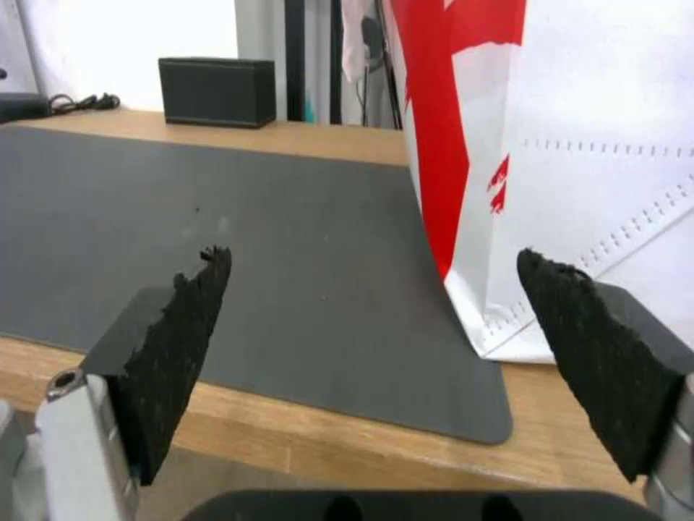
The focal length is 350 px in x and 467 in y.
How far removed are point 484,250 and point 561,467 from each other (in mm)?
91

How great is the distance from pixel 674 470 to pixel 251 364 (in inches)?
7.62

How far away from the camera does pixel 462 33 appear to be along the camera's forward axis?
175 mm

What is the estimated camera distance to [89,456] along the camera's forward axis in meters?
0.063

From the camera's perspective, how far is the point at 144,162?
51.6 centimetres

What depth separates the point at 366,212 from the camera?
1.334 feet

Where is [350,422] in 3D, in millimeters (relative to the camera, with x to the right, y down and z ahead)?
(1, 66, 191)

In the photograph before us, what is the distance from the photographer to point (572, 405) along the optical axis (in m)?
0.205

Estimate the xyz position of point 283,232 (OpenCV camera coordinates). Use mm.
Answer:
(-66, -20, 357)

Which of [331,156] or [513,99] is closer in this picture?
[513,99]

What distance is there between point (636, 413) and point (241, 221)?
13.67 inches

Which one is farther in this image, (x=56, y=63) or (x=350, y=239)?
(x=56, y=63)

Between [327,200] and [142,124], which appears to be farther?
[142,124]

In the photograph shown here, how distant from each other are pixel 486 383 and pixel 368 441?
3.19 inches

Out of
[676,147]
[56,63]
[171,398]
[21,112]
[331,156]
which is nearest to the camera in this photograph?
[171,398]

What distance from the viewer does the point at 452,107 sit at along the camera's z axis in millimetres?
185

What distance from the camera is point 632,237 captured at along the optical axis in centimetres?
17.5

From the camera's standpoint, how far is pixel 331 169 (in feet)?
1.730

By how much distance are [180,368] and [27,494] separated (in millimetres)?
35

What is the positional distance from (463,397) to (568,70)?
13.7cm

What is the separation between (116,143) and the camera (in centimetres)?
58.5

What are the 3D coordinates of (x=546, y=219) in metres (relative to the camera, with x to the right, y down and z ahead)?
(0.103, -0.016, 0.183)

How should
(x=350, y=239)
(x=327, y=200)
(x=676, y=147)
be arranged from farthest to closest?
(x=327, y=200) > (x=350, y=239) > (x=676, y=147)
